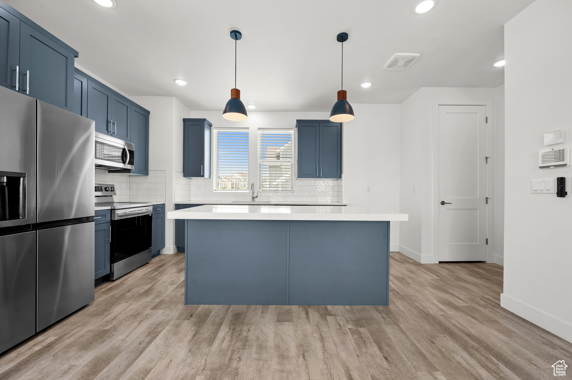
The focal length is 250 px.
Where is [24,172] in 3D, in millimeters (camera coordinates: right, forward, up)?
(-1824, 1739, 125)

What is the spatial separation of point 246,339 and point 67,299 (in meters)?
1.58

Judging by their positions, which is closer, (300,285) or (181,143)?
(300,285)

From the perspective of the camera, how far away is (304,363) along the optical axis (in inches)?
62.3

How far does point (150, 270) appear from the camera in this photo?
347cm

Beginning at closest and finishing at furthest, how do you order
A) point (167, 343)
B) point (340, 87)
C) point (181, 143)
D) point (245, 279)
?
1. point (167, 343)
2. point (245, 279)
3. point (340, 87)
4. point (181, 143)

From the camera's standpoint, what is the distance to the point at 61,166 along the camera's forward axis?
2.02 meters

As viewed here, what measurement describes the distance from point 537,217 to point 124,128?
16.3ft

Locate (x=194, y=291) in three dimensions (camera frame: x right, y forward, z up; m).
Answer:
(-0.88, 2.40, -0.98)

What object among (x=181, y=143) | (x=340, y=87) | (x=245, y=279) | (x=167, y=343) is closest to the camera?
(x=167, y=343)

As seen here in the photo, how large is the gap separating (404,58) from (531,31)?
3.75ft

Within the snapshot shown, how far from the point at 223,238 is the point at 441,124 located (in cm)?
378

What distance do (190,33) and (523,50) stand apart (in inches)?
125

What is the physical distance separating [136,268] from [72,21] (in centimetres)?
295

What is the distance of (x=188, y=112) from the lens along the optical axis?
511 centimetres

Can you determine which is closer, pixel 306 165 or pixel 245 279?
pixel 245 279

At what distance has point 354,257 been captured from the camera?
2393mm

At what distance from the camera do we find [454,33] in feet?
8.44

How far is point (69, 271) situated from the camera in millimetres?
2111

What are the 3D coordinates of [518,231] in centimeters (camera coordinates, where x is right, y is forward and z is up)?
(212, 227, -38)

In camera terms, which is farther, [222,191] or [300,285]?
[222,191]

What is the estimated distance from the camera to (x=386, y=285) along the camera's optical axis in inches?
95.0

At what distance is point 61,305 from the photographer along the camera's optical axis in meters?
2.05
